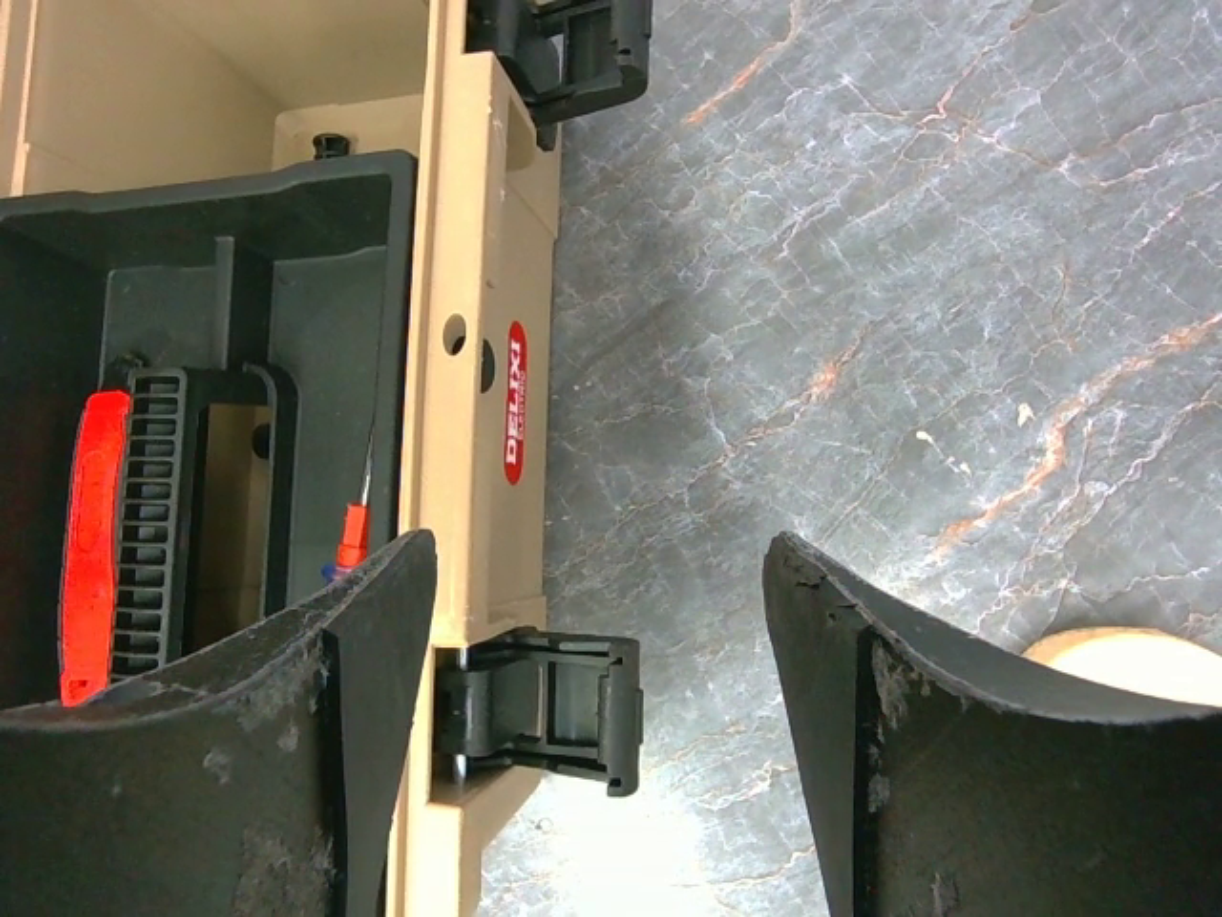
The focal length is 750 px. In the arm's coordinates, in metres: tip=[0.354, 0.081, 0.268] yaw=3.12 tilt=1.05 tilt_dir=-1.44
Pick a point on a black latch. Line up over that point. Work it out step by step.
Black latch: at (548, 702)
Spot straight below the gripper: (732, 562)
Offset right in the image ≈ -0.057 m
Offset up in the image ≈ -0.052 m
Image right, in the arm's axes = (cos(yaw), sin(yaw)) = (cos(3.12), sin(3.12)) = (-1.000, 0.022)
Image up, in the arm's axes = (-sin(yaw), cos(yaw)) = (-0.022, -1.000)
Move = offset right * image right + offset up * image up = -0.057 * (-1.000, 0.022) + (-0.052) * (-0.022, -1.000) = (0.058, 0.051) m
Target = tip + move = (0.354, 0.081) + (0.058, 0.051) = (0.412, 0.132) m
Distance to move = sqrt(0.058^2 + 0.051^2) = 0.077 m
Lined up before moving (within 0.02 m)? 0.077 >= 0.02, so no
